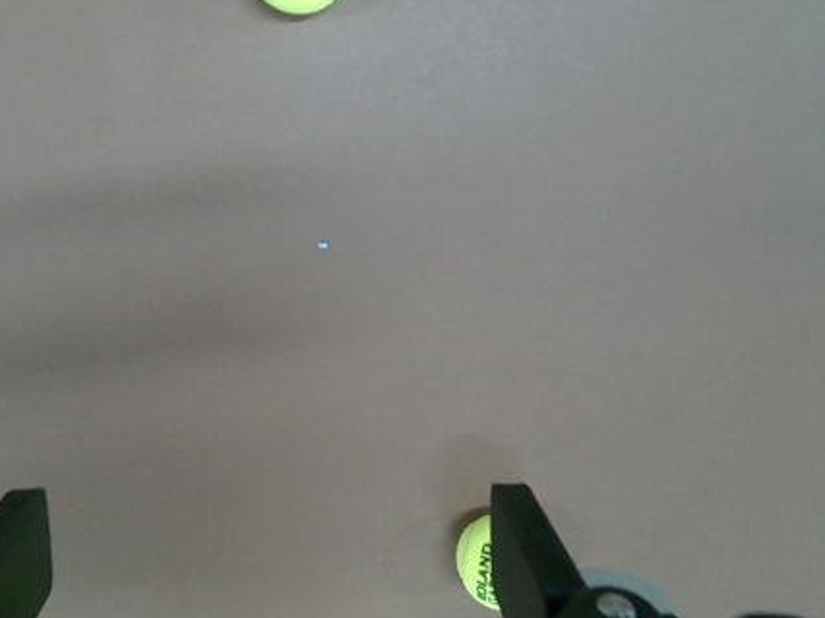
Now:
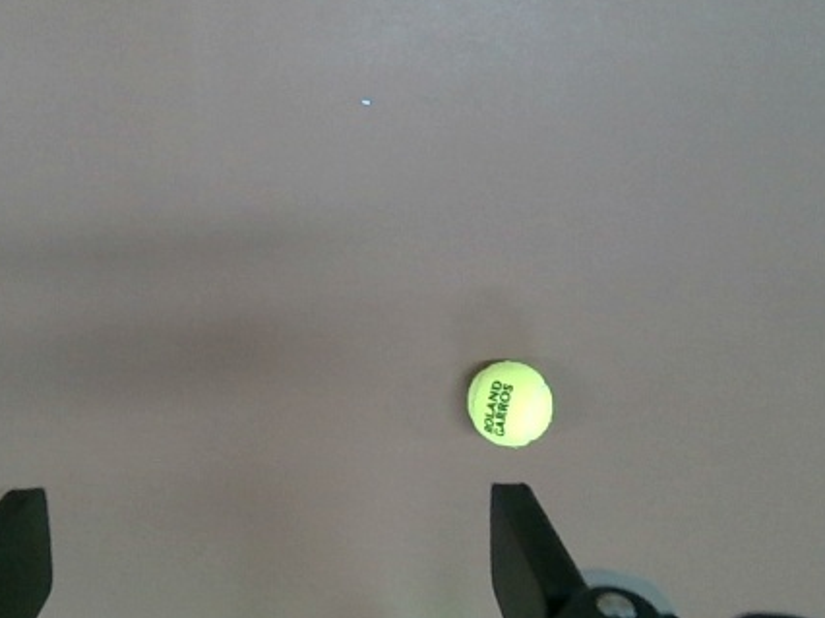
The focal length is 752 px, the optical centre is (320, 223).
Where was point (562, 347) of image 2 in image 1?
[554, 488]
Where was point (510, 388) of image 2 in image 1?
hidden
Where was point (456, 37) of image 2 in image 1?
[416, 169]
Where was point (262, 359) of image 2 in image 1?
[229, 526]
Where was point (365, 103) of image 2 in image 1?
[322, 246]
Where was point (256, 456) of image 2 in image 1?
out of view
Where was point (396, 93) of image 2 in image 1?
[355, 234]
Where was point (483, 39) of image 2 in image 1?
[446, 169]
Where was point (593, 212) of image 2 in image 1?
[578, 344]
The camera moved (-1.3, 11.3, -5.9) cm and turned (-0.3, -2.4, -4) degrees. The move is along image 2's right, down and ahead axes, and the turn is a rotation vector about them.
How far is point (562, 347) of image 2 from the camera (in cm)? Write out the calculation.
Same point in image 1: (554, 488)
Lens distortion: small
Without the rotation = (554, 488) rotated by (0.3, 2.4, 4) degrees = (569, 504)
Shift in y = 504 - 347 = 157 px
Pixels from centre = 504 - 223 = 281 px
Depth = (focal length × move down - pixels from centre × move ahead) / shift = (752 × 11.3 - 281 × (-5.9)) / 157 = (8497.6 - (-1657.9)) / 157 = 10155.5 / 157 = 64.7 cm
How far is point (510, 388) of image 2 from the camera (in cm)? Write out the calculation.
Same point in image 1: hidden, so can't triangulate
Estimated depth ≈ 59.6 cm
